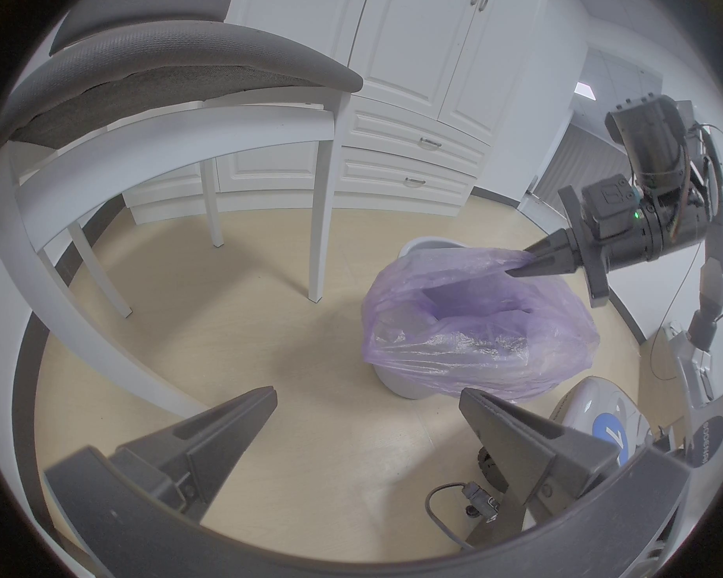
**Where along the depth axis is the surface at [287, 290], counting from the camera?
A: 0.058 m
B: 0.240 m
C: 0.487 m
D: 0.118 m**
C

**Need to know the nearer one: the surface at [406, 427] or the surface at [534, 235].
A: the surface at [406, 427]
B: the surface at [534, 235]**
A

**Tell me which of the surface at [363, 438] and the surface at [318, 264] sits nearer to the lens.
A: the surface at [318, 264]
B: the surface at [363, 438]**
B

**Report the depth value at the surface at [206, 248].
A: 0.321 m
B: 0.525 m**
B

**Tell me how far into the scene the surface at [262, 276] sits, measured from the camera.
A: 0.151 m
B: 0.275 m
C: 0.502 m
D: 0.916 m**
C

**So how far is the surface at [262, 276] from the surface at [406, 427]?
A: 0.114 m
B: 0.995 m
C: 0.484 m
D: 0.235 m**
C

